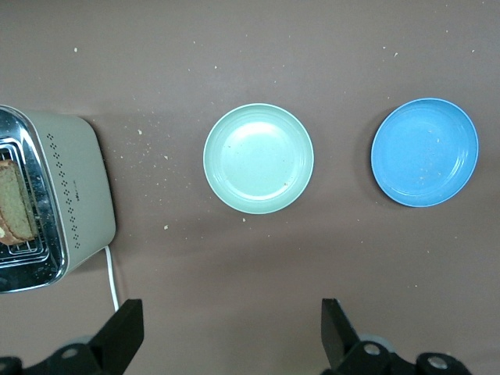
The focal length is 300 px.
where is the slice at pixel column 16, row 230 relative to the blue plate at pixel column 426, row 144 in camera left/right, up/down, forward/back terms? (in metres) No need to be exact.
left by 0.61 meters, down by 0.14 meters, back by 0.19 meters
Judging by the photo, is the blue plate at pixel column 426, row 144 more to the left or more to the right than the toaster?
right
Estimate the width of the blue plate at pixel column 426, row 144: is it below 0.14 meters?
no
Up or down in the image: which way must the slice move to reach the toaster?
up
